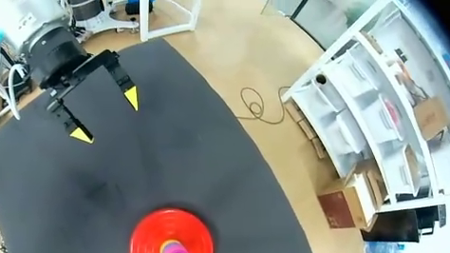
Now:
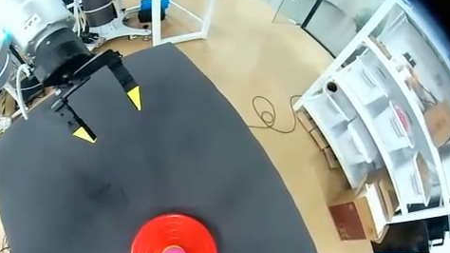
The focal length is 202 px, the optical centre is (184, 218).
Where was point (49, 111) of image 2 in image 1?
[44, 112]
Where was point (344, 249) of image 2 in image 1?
[333, 237]
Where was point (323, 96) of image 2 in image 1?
[311, 88]
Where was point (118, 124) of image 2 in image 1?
[111, 121]
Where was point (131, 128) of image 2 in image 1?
[125, 126]
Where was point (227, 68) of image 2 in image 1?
[215, 61]
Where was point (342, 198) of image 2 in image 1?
[330, 187]
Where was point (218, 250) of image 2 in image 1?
[214, 243]
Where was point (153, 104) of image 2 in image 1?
[146, 101]
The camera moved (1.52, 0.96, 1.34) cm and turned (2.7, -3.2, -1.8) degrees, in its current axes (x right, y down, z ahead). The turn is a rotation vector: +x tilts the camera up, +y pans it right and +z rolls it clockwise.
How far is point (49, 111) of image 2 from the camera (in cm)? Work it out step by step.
Match in image 1: (44, 112)
Lens distortion: too large to triangulate
Depth ≈ 40.7 cm
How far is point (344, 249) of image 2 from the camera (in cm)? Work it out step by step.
Match in image 1: (333, 237)
Lens distortion: too large to triangulate
Depth ≈ 122.0 cm
